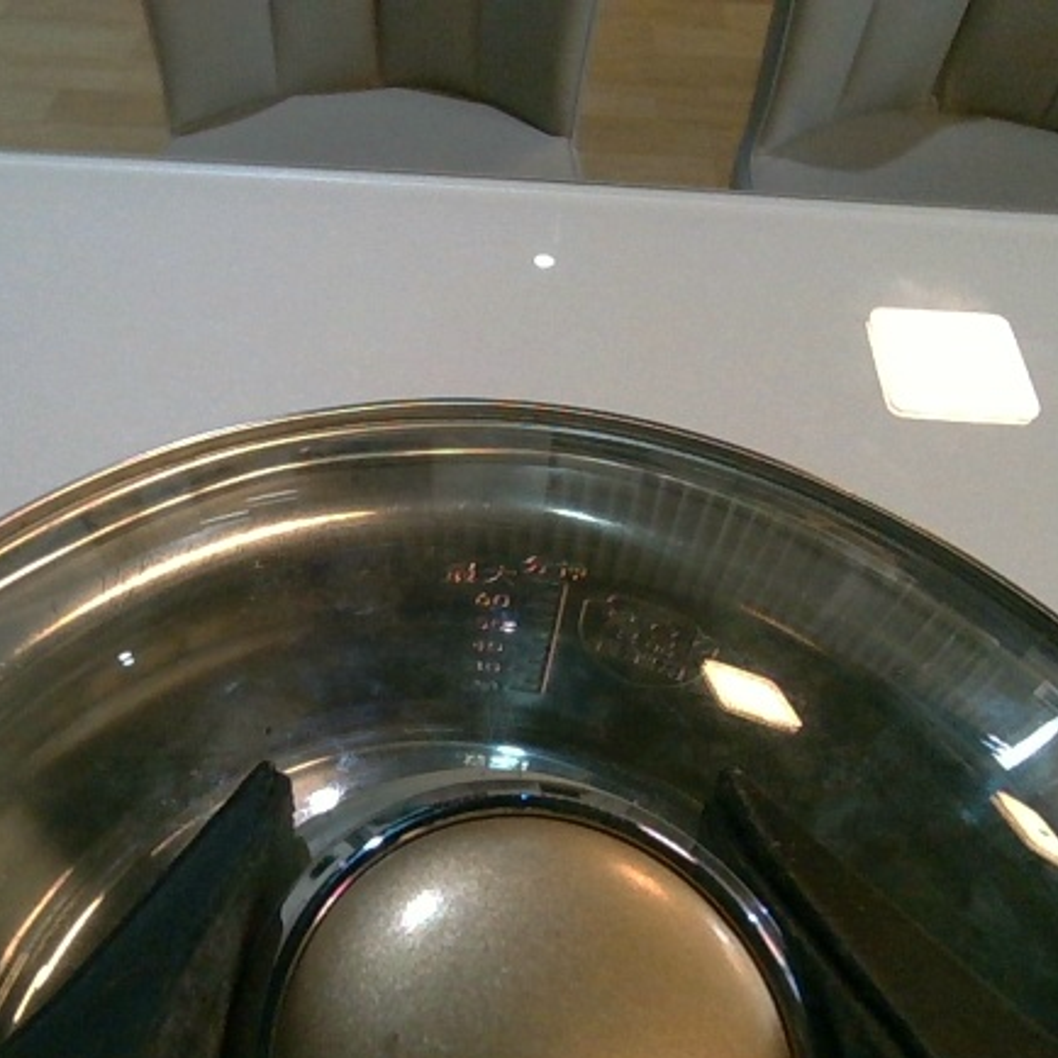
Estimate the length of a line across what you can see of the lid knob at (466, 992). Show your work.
Real size ≈ 4.0 cm
Edges: (286, 992), (781, 992)
Apparent size = 781 - 286 = 495 px
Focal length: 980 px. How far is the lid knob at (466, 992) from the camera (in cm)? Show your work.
Distance = focal length × real size / apparent size = 980 × 4.0 / 495 = 7.9 cm
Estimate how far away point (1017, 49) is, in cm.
99.5
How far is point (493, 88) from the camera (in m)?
1.04
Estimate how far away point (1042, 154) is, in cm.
100.8
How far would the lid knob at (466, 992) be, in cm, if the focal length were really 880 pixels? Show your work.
Distance = focal length × real size / apparent size = 880 × 4.0 / 495 = 7.1 cm
